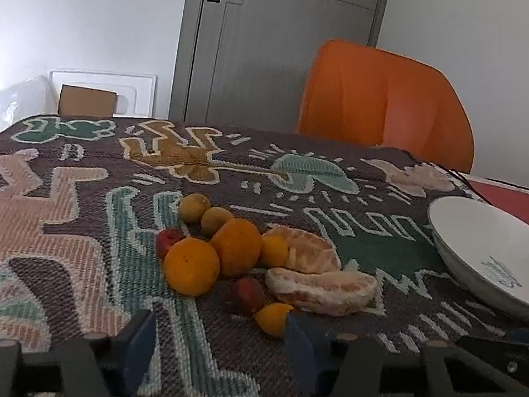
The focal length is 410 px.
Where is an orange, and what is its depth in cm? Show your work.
Pixel: (192, 266)
Edge pixels: (178, 292), (204, 241)
Size in the image = sqrt((204 - 178)^2 + (292 - 241)^2) = 57 px
True size: about 3.9 cm
Distance from the camera = focal length * true size / size in the image = 410 * 3.9 / 57 = 28.1 cm
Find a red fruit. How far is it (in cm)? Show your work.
Pixel: (247, 289)
Edge pixels: (241, 278), (258, 310)
Size in the image = sqrt((258 - 241)^2 + (310 - 278)^2) = 36 px
True size: about 2.5 cm
Distance from the camera = focal length * true size / size in the image = 410 * 2.5 / 36 = 28.5 cm
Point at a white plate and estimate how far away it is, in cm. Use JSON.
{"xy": [498, 246], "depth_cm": 40.7}
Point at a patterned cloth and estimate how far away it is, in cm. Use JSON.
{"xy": [29, 244], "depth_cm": 28.7}
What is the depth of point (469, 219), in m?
0.423
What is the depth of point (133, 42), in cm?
160.0
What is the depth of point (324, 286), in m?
0.290
